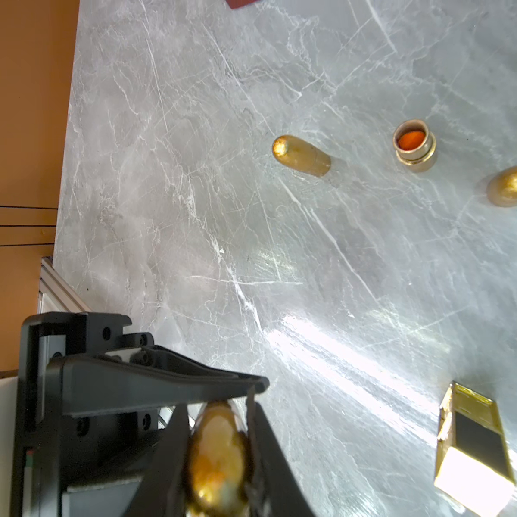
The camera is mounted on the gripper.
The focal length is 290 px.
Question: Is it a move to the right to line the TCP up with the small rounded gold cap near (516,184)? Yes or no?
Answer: yes

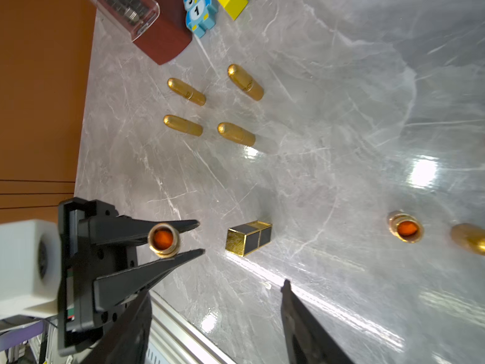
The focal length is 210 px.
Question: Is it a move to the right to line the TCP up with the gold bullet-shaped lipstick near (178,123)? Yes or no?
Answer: no

